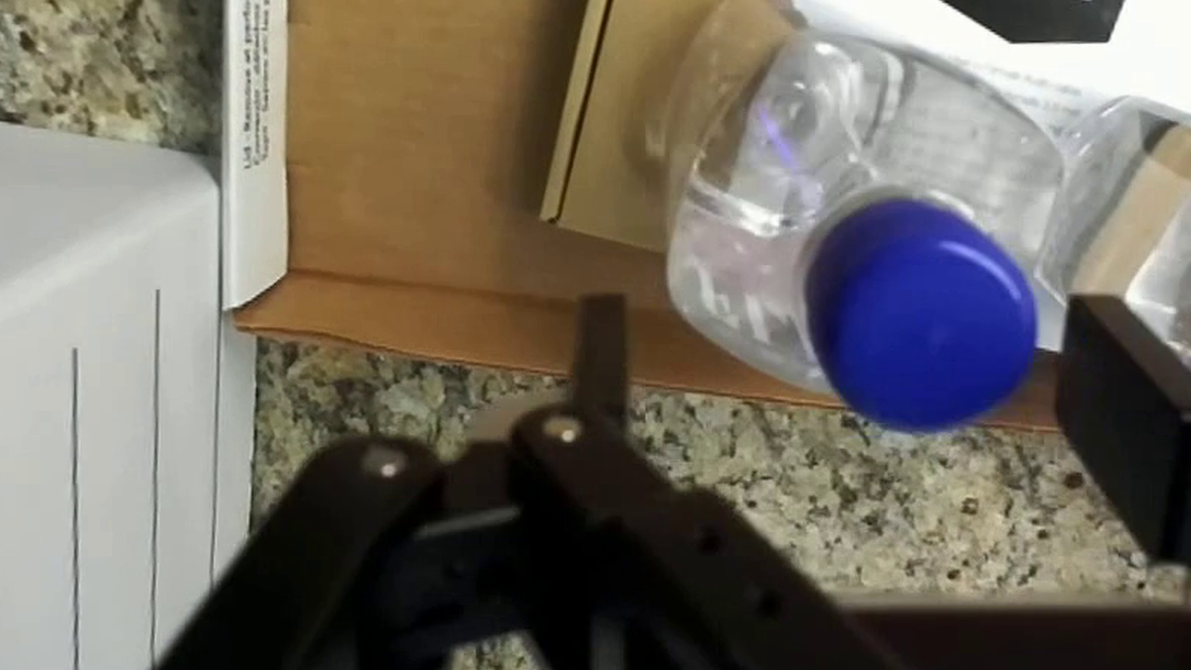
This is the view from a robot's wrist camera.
Before I do anything, I need to know how wide the blue cap located at (919, 288) is. No need to be exact. About 28 mm across.
how far away is the blue cap located at (919, 288) from the camera in this shot
No need to be exact. Roughly 143 mm.
